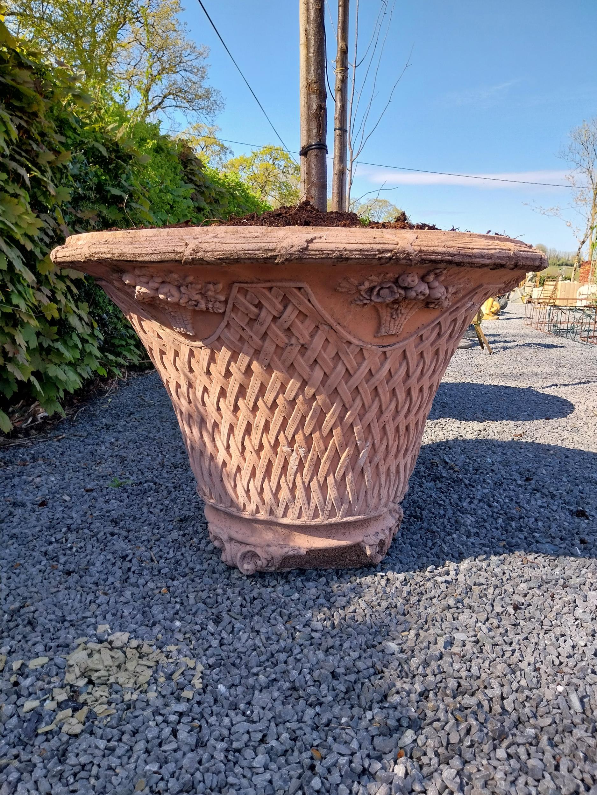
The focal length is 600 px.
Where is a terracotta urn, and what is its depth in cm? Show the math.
Pixel: (298, 366)
Opposite edges: (75, 234), (418, 449)
Size in the image = sqrt((418 - 75)**2 + (449 - 234)**2) = 405 px
True size ~ 83.8 cm
Depth = focal length * true size / size in the image = 600 * 83.8 / 405 = 124.1 cm
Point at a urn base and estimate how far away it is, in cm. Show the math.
Pixel: (301, 541)
Opposite edges: (212, 541), (392, 539)
Size in the image = sqrt((392 - 212)**2 + (541 - 539)**2) = 180 px
True size ~ 42.0 cm
Depth = focal length * true size / size in the image = 600 * 42.0 / 180 = 140.0 cm
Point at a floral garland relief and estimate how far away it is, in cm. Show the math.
Pixel: (400, 296)
Opposite edges: (336, 288), (455, 292)
Size in the image = sqrt((455 - 336)**2 + (292 - 288)**2) = 119 px
True size ~ 22.4 cm
Depth = focal length * true size / size in the image = 600 * 22.4 / 119 = 112.9 cm
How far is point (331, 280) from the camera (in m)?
1.105
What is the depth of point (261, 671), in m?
1.131
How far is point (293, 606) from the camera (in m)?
1.300
